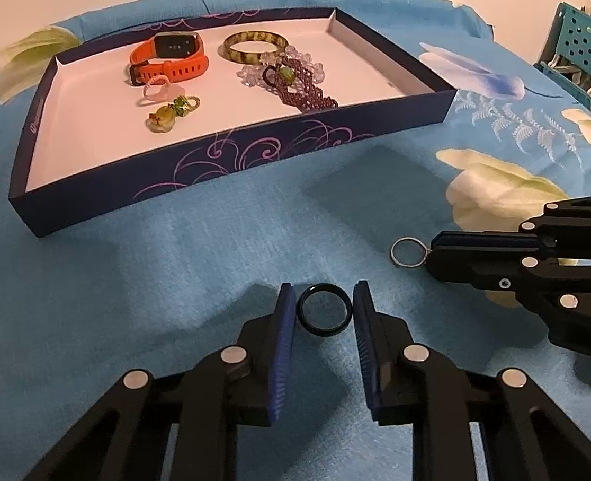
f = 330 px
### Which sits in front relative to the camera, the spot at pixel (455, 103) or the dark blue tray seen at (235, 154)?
The dark blue tray seen at (235, 154) is nearer the lens.

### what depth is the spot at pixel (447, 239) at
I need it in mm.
I'd say 141 millimetres.

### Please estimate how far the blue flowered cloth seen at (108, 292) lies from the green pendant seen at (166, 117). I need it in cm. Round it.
The distance is about 11 centimetres.

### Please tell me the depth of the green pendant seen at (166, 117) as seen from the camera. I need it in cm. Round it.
18 centimetres, roughly.

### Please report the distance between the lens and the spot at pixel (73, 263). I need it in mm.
Roughly 133 millimetres from the viewpoint.

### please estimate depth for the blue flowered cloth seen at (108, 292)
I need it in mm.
Around 129 millimetres.

